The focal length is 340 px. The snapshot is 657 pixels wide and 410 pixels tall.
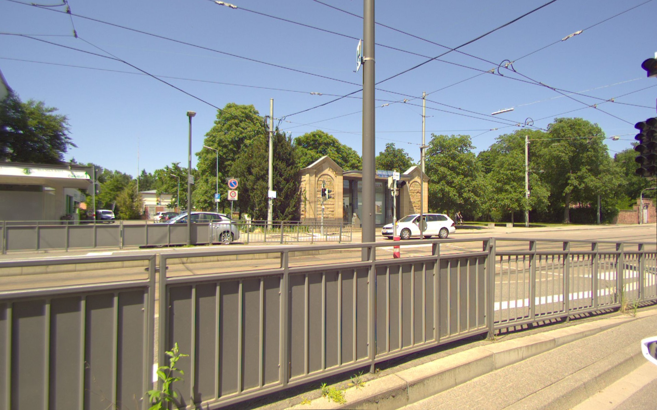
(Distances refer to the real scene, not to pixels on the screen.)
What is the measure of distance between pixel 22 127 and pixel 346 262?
2667 cm

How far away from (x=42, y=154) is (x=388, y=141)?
3307 cm

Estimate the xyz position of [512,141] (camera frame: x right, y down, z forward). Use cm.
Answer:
(2718, -951, 5038)

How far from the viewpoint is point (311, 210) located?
24.0 metres

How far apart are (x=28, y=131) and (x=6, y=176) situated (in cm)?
857

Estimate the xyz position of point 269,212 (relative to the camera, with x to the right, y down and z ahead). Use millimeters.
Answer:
(-4257, 339, 23220)

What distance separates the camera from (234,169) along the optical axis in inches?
939

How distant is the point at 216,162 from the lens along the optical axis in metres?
43.7

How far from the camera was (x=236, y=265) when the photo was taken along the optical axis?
9447 millimetres

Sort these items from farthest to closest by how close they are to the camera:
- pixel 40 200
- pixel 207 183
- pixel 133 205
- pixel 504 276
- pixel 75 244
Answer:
pixel 133 205 > pixel 207 183 > pixel 40 200 > pixel 75 244 > pixel 504 276

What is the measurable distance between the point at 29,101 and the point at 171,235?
23501 millimetres

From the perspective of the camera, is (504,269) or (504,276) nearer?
(504,276)

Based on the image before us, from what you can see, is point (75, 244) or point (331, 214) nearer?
point (75, 244)

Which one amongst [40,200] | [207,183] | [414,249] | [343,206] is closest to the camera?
[414,249]

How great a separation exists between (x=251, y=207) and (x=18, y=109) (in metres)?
18.8

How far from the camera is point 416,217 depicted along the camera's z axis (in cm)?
1944

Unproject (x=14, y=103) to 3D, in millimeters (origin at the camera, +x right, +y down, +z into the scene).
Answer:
(-22901, -7266, 24368)

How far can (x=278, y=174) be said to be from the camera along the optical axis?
953 inches

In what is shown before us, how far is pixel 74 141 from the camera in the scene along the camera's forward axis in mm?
27999

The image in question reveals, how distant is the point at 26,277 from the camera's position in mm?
7419

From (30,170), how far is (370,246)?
17.1 meters

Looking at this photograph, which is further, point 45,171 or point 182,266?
point 45,171

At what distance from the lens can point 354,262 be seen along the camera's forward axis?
384 inches
